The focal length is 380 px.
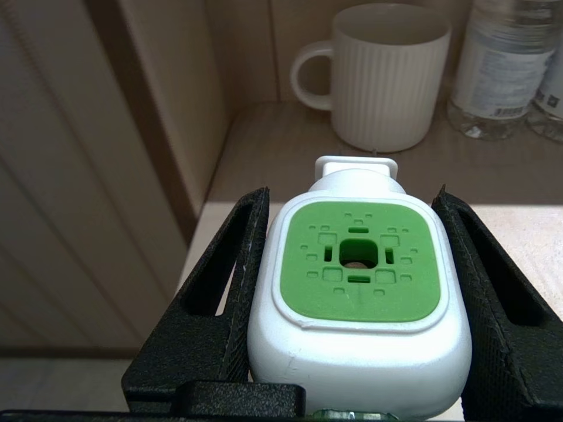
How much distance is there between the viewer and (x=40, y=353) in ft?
3.517

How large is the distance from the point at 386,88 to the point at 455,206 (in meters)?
0.199

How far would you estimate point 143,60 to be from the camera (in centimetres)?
21.4

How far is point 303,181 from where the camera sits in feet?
1.023

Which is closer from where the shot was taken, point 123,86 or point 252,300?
point 252,300

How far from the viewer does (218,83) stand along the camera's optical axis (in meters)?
0.345

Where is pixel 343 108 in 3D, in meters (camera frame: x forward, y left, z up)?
(0.317, -0.052, 0.084)

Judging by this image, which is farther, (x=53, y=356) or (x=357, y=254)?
(x=53, y=356)

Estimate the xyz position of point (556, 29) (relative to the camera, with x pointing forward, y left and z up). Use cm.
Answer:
(26.0, -19.8, 13.1)

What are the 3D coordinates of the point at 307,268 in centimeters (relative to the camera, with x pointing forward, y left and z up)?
(8.8, -0.6, -1.3)

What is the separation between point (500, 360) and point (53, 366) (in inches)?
49.06

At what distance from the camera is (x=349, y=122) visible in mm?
319

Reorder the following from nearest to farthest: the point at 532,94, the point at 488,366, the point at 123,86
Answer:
the point at 488,366 < the point at 123,86 < the point at 532,94

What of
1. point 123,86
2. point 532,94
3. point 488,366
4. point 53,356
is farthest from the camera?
point 53,356

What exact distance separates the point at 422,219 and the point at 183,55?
0.224 m

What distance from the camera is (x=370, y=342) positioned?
0.075 metres

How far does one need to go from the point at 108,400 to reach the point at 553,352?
1.117m

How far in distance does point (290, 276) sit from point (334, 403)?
0.091 ft

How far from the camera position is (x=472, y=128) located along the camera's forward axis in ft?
1.065

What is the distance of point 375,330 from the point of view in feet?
0.247

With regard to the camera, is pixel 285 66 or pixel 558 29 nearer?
pixel 558 29

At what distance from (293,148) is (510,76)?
0.183 m

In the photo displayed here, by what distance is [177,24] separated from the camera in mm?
252
